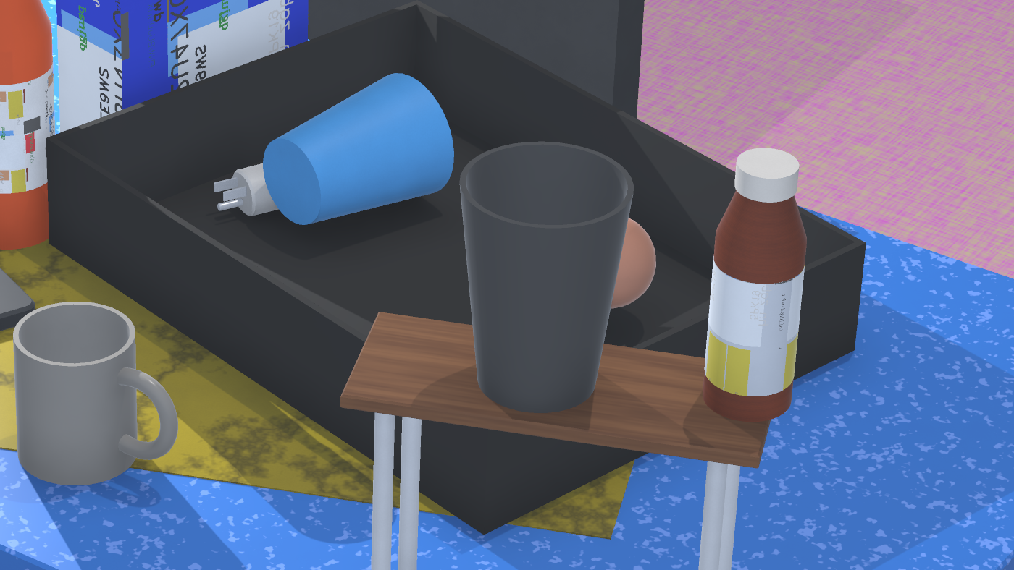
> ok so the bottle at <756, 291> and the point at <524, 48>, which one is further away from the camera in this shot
The point at <524, 48>
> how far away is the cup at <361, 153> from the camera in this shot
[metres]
2.17 metres
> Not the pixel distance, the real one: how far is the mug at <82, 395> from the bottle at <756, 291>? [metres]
0.43 metres
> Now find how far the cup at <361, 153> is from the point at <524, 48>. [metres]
1.52 metres
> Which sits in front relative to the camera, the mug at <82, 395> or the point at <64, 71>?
The mug at <82, 395>
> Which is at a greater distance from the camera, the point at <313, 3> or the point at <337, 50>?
The point at <313, 3>
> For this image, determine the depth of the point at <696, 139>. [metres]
3.98 metres
